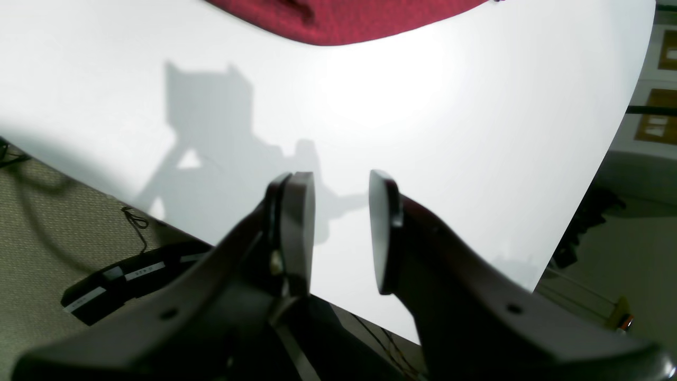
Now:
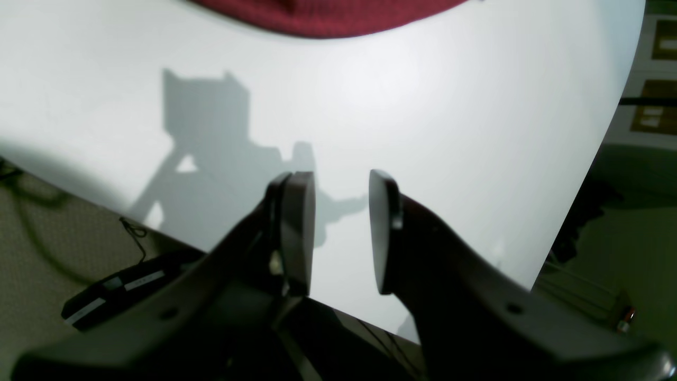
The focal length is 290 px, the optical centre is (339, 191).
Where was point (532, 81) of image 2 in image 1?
[538, 84]
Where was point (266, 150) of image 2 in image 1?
[268, 147]
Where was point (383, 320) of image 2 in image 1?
[383, 318]
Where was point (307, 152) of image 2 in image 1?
[309, 149]
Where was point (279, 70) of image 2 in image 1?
[286, 66]
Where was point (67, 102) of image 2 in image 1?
[75, 92]
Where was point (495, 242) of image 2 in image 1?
[495, 244]
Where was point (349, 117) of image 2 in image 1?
[354, 115]
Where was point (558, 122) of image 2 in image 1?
[562, 126]
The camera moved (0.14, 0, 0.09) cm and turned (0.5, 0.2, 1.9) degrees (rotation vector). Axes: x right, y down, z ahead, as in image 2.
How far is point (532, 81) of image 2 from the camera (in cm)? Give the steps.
Match in image 1: (538, 84)
Lens distortion: small
Without the rotation = (538, 84) rotated by (-0.5, -0.2, -1.9) degrees = (532, 81)
Disparity in x = 532 - 532 = 0 px, too small to triangulate
Estimated depth: about 34.3 cm
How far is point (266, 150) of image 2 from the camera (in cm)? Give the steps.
Match in image 1: (268, 147)
Lens distortion: small
Without the rotation = (268, 147) rotated by (-0.5, -0.2, -1.9) degrees = (266, 152)
Disparity in y = 152 - 150 = 2 px, too small to triangulate
Estimated depth: about 19.1 cm
